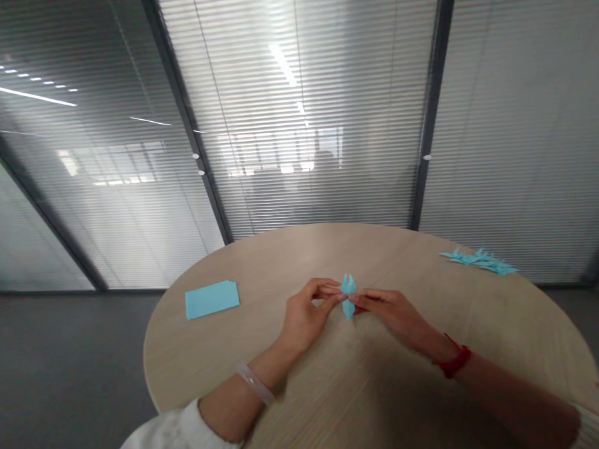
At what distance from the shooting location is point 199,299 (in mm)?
496

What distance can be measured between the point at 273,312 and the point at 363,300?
206 mm

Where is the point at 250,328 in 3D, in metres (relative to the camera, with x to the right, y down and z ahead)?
(-0.091, 0.255, 0.401)

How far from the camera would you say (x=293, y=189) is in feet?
9.547

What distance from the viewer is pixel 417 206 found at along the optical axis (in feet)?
3.695

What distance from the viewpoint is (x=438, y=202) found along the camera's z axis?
1.088 m

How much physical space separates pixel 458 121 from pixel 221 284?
1288 mm

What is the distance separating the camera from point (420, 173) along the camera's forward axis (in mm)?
1027

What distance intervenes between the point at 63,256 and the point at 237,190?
192.5 centimetres

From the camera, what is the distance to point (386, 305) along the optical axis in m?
0.306

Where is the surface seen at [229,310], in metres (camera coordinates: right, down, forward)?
(-0.145, 0.239, 0.451)

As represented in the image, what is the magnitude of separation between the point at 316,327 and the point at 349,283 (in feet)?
0.308

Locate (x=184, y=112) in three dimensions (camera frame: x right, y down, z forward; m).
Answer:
(-0.540, -0.704, 0.991)

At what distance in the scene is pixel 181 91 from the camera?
0.938m

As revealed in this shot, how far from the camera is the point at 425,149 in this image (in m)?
0.967

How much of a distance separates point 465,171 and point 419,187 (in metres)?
0.225

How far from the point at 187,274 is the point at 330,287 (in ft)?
1.494

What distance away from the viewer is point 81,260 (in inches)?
61.53
